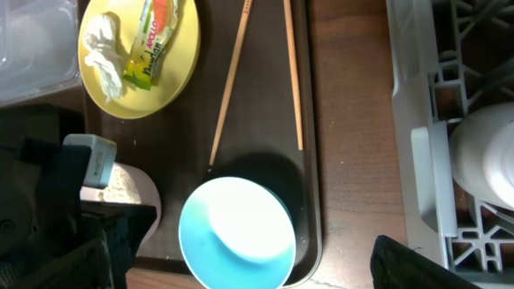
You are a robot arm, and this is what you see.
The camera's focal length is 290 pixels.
For the green-and-orange packet near x=159, y=17 to be deleted by the crop, which half of the frame should be trimmed off, right or left?
Answer: left
Which direction in the camera image, right or left, would you advise sending the gripper so it ends up farther from the green-and-orange packet near x=159, y=17?
Answer: right
